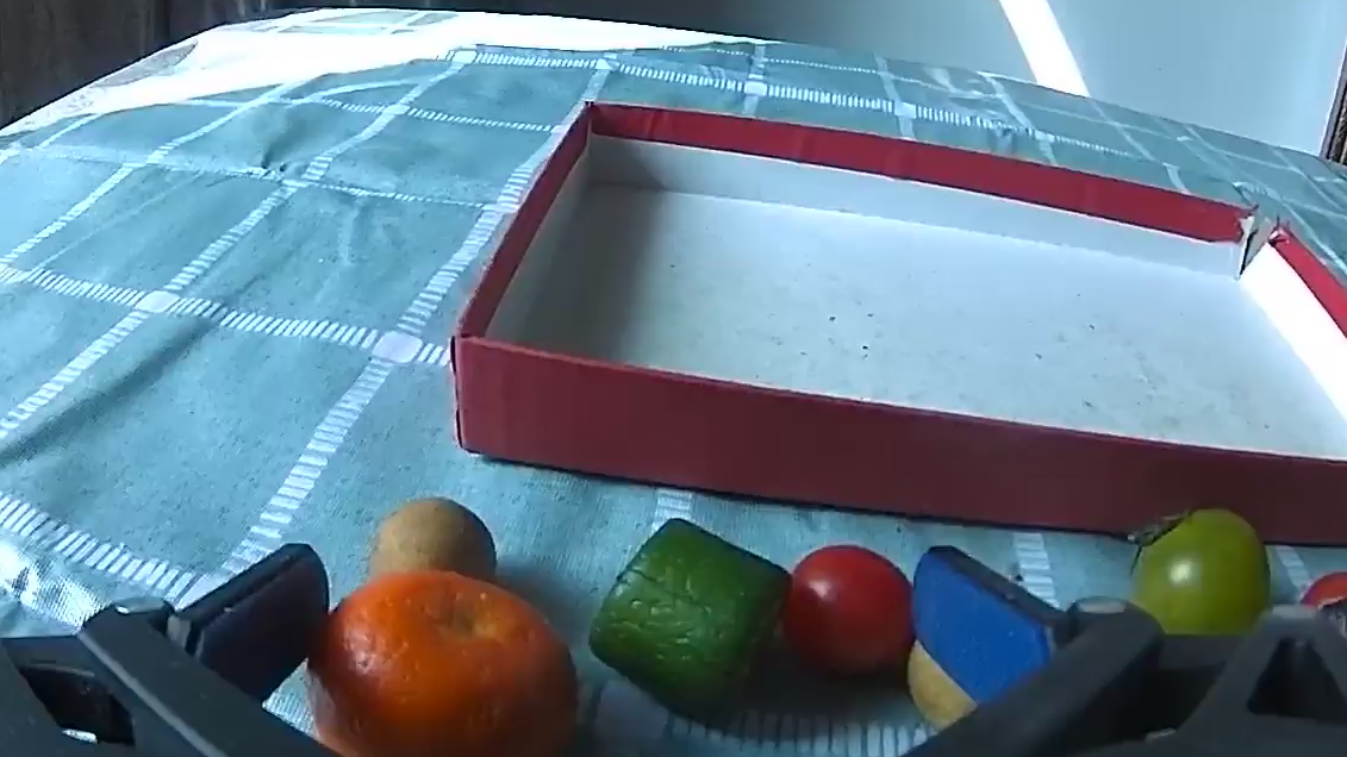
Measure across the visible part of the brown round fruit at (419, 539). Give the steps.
Physical size ≈ 2.3 cm
Endpoints: (374, 539), (492, 539)
Apparent size = 492 - 374 = 118 px
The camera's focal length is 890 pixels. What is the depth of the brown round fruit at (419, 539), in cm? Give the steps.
Distance from the camera = focal length * physical size / apparent size = 890 * 2.3 / 118 = 17.3 cm
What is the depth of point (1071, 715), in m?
0.070
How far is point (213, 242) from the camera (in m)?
0.304
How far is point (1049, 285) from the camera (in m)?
0.316
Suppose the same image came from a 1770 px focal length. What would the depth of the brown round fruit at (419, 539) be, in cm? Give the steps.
Distance from the camera = focal length * physical size / apparent size = 1770 * 2.3 / 118 = 34.5 cm
